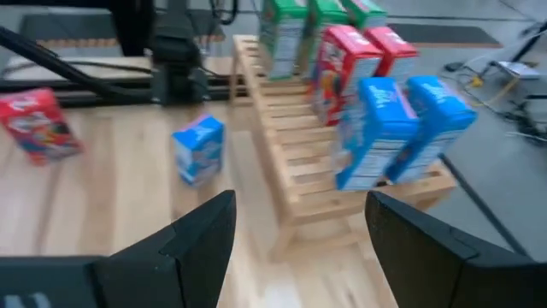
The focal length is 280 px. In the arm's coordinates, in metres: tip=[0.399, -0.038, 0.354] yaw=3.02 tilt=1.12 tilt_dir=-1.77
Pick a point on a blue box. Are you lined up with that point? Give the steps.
Blue box: pixel (200, 137)
Going straight down, the gripper lands: below the image
Offset right in the image ≈ -0.097 m
Offset up in the image ≈ 0.258 m
Image right, in the arm's axes = (cos(yaw), sin(yaw)) = (cos(3.02), sin(3.02)) = (-0.993, 0.121)
Image up, in the arm's axes = (-sin(yaw), cos(yaw)) = (-0.121, -0.993)
Move = offset right · image right + offset up · image up = -0.097 · (-0.993, 0.121) + 0.258 · (-0.121, -0.993) = (0.065, -0.268) m
Goal = tip + move = (0.399, -0.038) + (0.065, -0.268) = (0.464, -0.306) m
Length of the move = √(0.065² + (-0.268)²) = 0.276 m
Lined up (within 0.02 m)? 0.276 ≥ 0.02, so no
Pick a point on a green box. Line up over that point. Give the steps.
Green box: pixel (284, 14)
Going straight down, the gripper lands: below the image
Offset right in the image ≈ 0.008 m
Offset up in the image ≈ 0.353 m
Image right, in the arm's axes = (cos(yaw), sin(yaw)) = (cos(3.02), sin(3.02)) = (-0.993, 0.121)
Image up, in the arm's axes = (-sin(yaw), cos(yaw)) = (-0.121, -0.993)
Move = offset right · image right + offset up · image up = 0.008 · (-0.993, 0.121) + 0.353 · (-0.121, -0.993) = (-0.051, -0.350) m
Goal = tip + move = (0.399, -0.038) + (-0.051, -0.350) = (0.348, -0.388) m
Length of the move = √((-0.051)² + (-0.350)²) = 0.354 m
Lined up before the move (within 0.02 m)? 0.354 ≥ 0.02, so no
